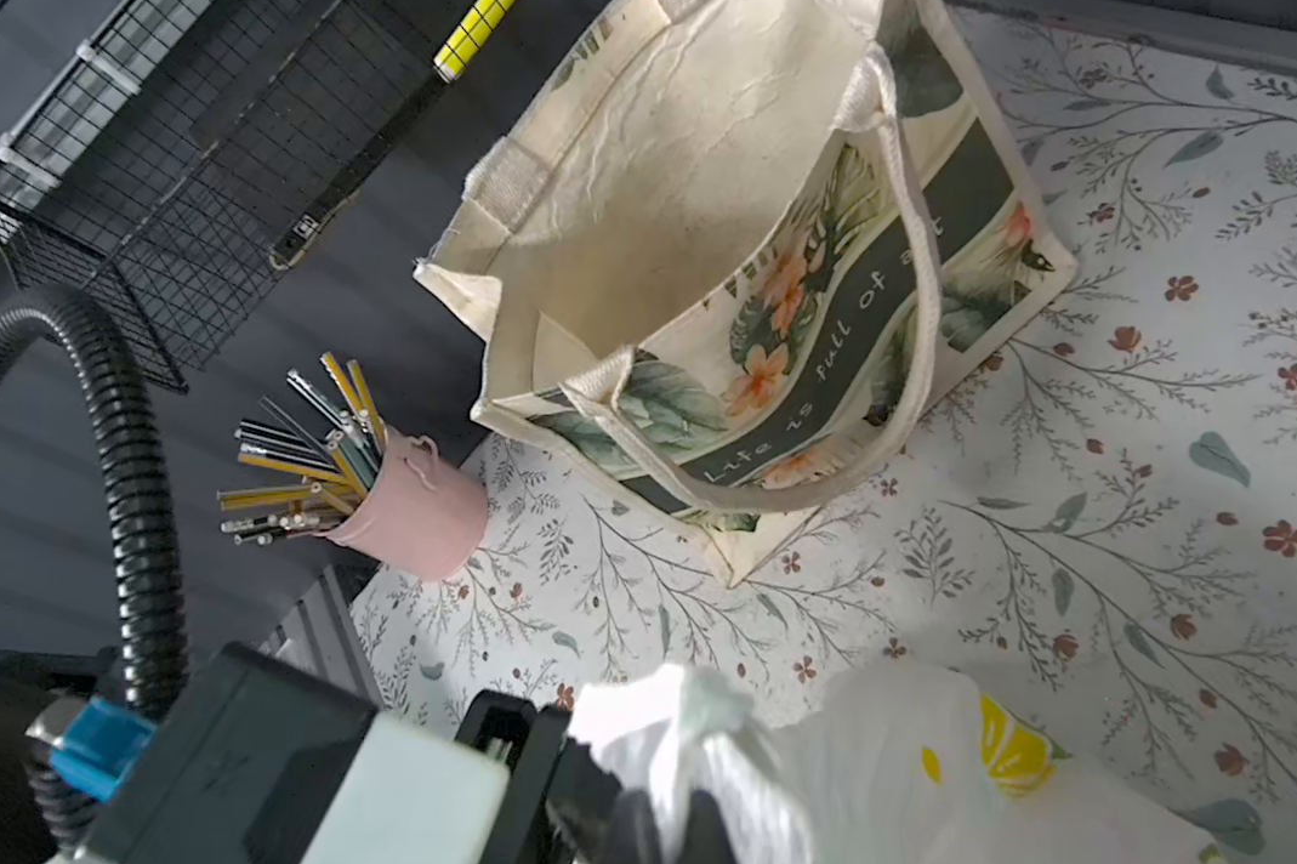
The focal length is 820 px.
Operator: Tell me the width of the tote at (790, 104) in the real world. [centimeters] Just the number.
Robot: 27.0
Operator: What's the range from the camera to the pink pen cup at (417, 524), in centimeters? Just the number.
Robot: 62.9
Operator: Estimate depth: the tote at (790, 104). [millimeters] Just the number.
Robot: 507
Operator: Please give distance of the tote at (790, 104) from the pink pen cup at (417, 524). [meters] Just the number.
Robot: 0.397
